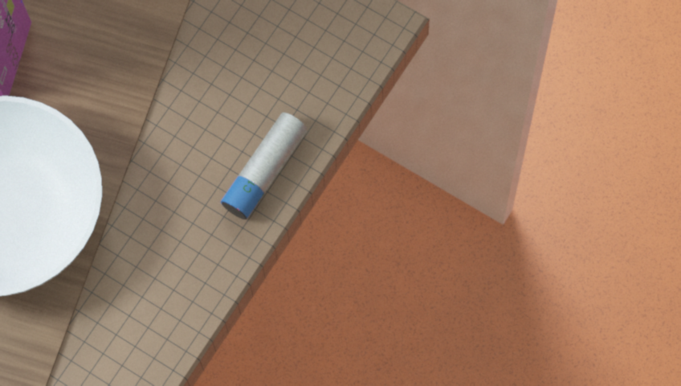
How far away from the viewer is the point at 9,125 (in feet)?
3.507

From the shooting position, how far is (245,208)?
1.054m

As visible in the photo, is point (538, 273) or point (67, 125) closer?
point (67, 125)

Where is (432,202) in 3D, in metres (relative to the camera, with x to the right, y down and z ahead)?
(0.098, 0.010, 1.954)

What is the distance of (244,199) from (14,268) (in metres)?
0.138

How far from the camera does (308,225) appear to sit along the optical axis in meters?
1.949

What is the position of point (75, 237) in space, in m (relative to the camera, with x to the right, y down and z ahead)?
(-0.151, 0.025, 1.048)

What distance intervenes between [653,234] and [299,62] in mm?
918

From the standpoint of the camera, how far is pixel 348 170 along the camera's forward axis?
196.8 centimetres

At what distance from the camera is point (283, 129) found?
3.498ft

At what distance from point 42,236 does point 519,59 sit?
1.969ft

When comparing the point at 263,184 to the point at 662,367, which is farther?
the point at 662,367

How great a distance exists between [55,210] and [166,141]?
7.7 cm

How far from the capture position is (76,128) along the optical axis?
1048mm

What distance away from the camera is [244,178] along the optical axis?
3.469 feet

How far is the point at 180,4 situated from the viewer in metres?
1.111
